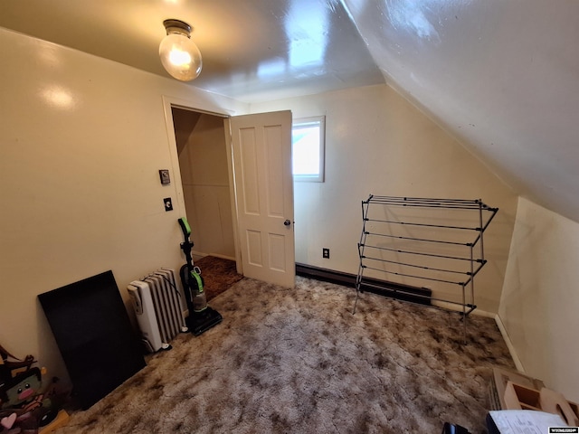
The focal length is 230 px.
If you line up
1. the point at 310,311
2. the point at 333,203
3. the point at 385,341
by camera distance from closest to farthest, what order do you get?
1. the point at 385,341
2. the point at 310,311
3. the point at 333,203

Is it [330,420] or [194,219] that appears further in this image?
[194,219]

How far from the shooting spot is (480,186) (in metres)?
2.05

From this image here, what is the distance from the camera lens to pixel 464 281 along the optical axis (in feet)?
7.37

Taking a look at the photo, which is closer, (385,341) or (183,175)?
(385,341)

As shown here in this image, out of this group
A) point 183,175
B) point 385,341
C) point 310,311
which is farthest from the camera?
point 183,175

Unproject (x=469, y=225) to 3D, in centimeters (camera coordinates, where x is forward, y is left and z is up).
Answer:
(215, -170, -8)

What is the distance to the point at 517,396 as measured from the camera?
1.13m

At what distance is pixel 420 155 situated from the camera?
7.30ft

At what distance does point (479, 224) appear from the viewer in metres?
2.04

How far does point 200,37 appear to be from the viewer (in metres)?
1.36

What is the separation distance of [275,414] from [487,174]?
2504 millimetres

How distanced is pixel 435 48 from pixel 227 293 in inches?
108

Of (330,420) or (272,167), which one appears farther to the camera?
(272,167)

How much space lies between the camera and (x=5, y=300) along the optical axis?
4.30 ft

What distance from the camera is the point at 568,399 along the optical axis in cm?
117

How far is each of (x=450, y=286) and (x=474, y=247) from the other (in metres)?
0.47

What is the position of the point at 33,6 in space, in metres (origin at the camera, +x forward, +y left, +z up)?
(1.05, 1.18, 0.97)

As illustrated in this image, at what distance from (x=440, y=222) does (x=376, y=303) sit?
3.44 ft

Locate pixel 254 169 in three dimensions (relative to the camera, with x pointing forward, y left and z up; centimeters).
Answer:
(266, 41, 56)

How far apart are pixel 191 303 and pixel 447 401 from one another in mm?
2096

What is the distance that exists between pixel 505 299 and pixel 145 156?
133 inches

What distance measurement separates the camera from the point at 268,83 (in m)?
2.24
